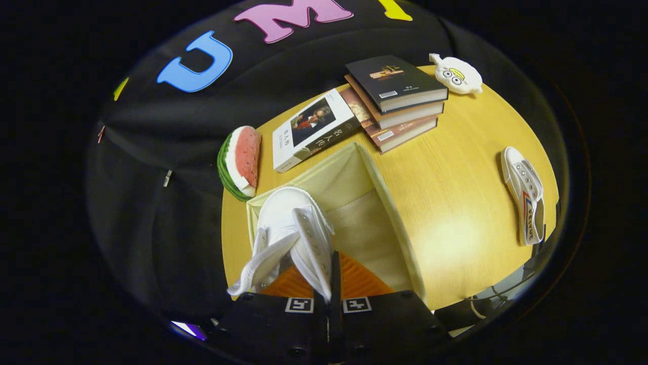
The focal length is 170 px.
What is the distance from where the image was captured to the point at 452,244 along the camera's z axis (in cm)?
23.8

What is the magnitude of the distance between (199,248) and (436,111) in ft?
4.116

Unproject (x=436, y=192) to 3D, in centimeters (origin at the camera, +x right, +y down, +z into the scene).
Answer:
(21.5, 0.8, 28.2)

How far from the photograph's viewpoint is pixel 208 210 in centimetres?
89.7

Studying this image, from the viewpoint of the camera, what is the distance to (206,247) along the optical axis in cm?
75.5

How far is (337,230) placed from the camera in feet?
1.147

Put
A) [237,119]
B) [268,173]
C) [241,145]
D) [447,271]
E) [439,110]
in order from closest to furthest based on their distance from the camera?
[447,271] → [439,110] → [241,145] → [268,173] → [237,119]

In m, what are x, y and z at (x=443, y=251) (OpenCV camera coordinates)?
(0.220, 0.137, 0.243)

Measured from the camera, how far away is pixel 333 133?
1.207ft

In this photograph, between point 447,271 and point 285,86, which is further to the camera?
point 285,86

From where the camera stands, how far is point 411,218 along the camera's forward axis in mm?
292

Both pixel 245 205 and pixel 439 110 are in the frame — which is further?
pixel 245 205

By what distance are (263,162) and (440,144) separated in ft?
1.819

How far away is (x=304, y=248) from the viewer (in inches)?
4.54

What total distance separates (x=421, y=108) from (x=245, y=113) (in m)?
0.700

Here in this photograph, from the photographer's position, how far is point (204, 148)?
687 millimetres

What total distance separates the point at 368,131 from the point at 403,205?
19.7 centimetres
